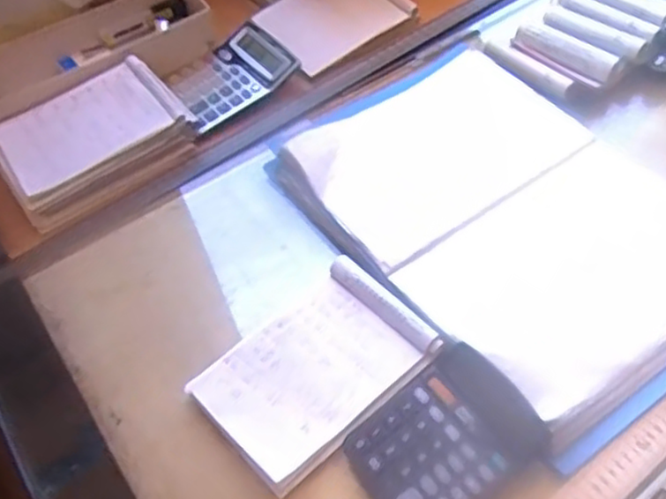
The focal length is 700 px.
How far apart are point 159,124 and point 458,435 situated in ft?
1.751

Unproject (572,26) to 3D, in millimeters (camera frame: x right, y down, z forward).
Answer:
(318, -296, 904)

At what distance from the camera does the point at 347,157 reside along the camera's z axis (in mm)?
801

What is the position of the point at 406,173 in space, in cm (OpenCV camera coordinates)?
(8.4, -8.8, 79.7)

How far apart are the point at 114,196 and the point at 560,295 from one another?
0.542m

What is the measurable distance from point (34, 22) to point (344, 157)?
540 millimetres

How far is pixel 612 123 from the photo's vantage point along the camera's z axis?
93.0 cm

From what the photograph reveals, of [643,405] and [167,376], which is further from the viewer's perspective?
[167,376]

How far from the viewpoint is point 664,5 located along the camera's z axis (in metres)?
0.973

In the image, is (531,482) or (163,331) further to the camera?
(163,331)

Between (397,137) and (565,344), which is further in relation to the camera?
(397,137)

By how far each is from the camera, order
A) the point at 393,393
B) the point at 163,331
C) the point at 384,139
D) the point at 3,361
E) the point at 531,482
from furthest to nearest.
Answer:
1. the point at 3,361
2. the point at 384,139
3. the point at 163,331
4. the point at 393,393
5. the point at 531,482

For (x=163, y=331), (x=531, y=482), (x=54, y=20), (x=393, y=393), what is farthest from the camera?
(x=54, y=20)

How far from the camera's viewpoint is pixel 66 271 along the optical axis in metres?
0.789

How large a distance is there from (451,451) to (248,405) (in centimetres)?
19.1

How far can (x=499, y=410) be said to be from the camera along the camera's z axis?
58.3 cm

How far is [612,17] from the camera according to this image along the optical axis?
889 millimetres

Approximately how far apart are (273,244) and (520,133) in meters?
0.327

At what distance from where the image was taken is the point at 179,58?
3.279ft

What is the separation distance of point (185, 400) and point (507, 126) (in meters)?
0.490

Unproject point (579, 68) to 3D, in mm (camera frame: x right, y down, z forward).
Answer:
(314, -232, 870)

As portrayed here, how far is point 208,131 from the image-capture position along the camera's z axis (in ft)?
2.999

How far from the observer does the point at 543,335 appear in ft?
2.112
